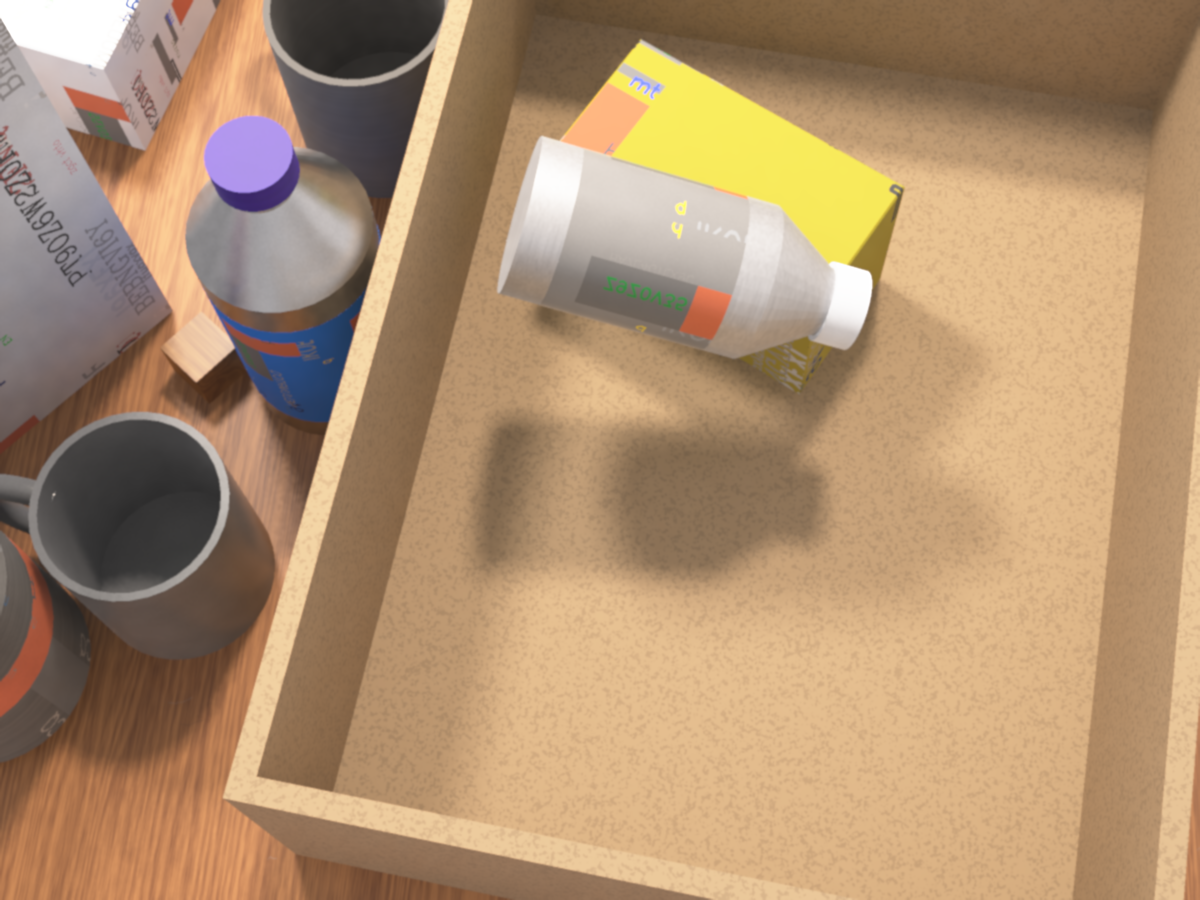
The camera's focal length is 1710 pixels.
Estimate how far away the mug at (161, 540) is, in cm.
69.2
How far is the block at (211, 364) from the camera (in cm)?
70.3
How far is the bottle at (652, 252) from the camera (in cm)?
61.4
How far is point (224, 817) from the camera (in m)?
0.663
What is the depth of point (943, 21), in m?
0.736
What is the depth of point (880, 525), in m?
0.696
